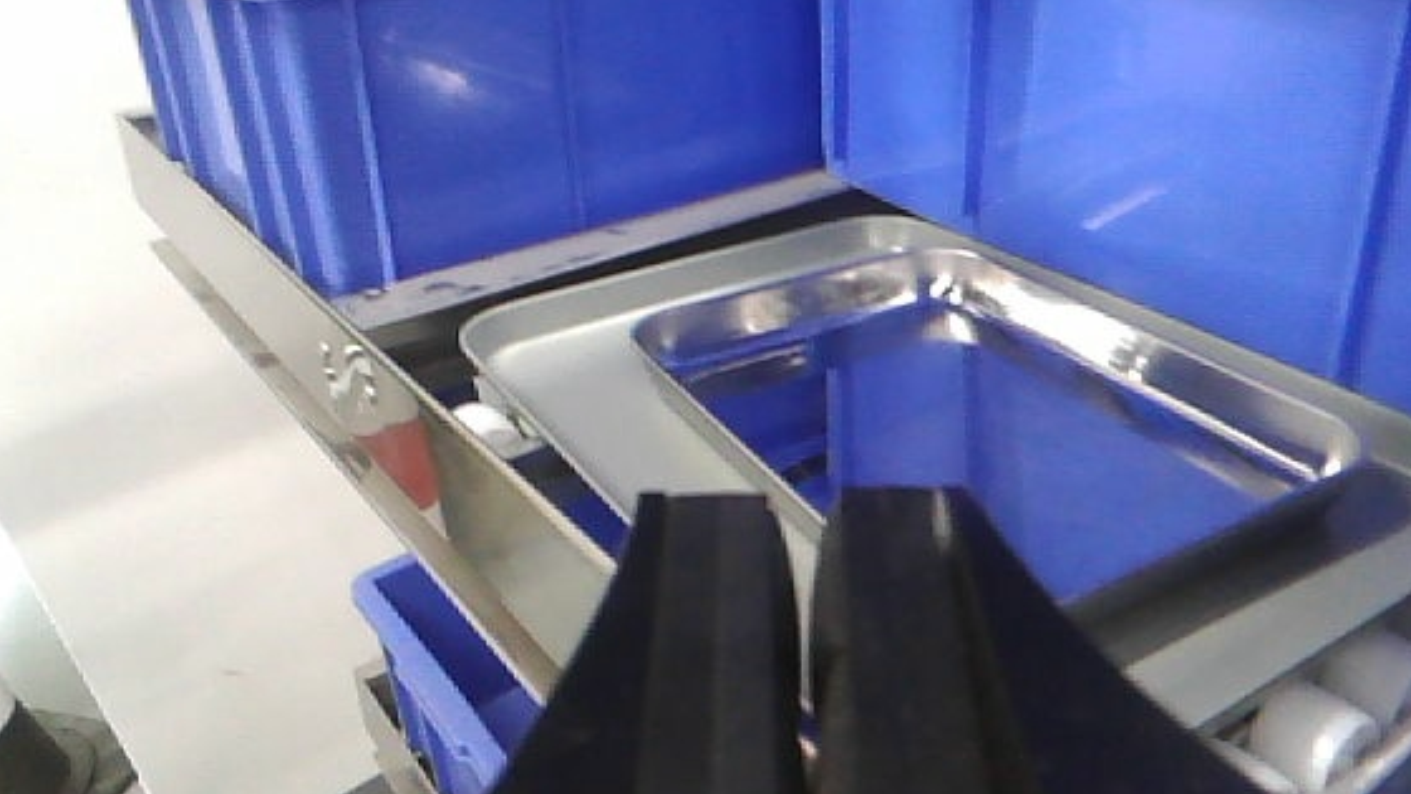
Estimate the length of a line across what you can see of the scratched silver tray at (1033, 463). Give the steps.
Physical span ≈ 33.6 cm
Edge pixels: (570, 290), (1396, 600)
Span in pixels = √((1396 - 570)² + (600 - 290)²) = 882 px
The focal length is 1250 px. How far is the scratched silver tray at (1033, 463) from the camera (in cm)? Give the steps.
Depth = focal length × physical span / span in pixels = 1250 × 33.6 / 882 = 47.6 cm
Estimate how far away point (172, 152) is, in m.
0.823
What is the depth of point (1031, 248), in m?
0.588
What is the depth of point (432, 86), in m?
0.598
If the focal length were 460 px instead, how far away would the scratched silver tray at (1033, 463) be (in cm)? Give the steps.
Depth = focal length × physical span / span in pixels = 460 × 33.6 / 882 = 17.5 cm
